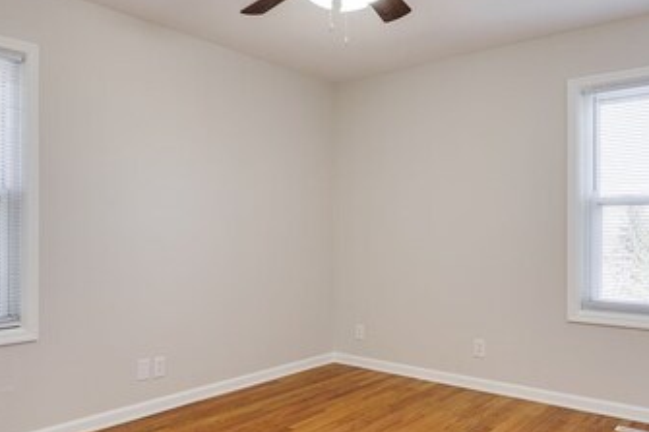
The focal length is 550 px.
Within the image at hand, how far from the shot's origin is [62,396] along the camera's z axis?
3.17m

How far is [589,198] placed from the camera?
3.90 metres

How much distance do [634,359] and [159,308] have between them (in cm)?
314

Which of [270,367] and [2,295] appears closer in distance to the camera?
[2,295]

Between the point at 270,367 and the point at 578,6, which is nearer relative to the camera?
the point at 578,6

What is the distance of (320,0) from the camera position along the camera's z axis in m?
2.49

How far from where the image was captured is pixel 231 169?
4.27 meters

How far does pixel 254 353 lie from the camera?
14.4 feet

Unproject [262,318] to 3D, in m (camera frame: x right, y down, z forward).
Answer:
(-0.51, 0.84, 4.49)

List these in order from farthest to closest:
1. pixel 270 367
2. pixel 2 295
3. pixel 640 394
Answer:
pixel 270 367 > pixel 640 394 > pixel 2 295

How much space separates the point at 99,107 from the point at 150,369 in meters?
1.73

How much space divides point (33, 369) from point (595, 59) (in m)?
4.04

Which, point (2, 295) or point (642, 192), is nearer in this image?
point (2, 295)

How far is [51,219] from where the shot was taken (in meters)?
3.15

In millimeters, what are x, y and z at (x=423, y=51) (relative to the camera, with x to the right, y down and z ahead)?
(748, -1259, 4332)

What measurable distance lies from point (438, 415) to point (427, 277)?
1248 mm

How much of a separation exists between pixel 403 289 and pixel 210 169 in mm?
1920

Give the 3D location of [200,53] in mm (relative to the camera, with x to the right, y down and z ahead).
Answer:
(-910, -1181, 4035)

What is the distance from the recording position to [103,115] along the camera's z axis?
3.43 meters

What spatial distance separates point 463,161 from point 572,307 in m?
1.34

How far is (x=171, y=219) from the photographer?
3.82 metres

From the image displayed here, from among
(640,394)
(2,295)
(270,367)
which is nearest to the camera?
(2,295)

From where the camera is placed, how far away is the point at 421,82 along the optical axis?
15.3 feet
